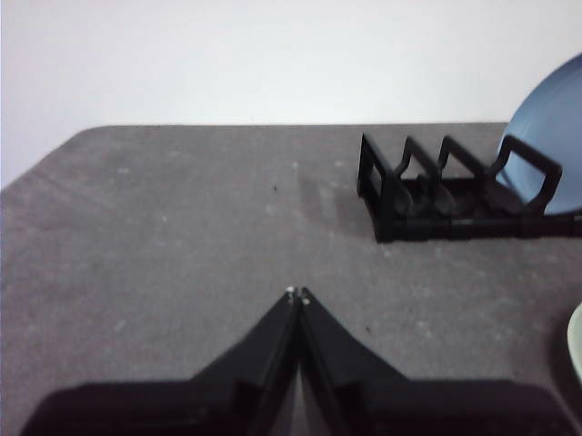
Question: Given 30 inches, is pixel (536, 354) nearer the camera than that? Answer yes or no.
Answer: yes

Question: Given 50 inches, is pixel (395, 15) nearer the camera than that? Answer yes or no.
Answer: yes

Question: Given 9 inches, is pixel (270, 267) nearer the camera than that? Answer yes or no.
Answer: no

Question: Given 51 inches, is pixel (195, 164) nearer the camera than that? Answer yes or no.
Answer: yes

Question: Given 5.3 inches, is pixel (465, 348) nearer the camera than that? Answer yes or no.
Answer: no

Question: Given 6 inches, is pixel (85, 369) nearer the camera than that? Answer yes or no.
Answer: no

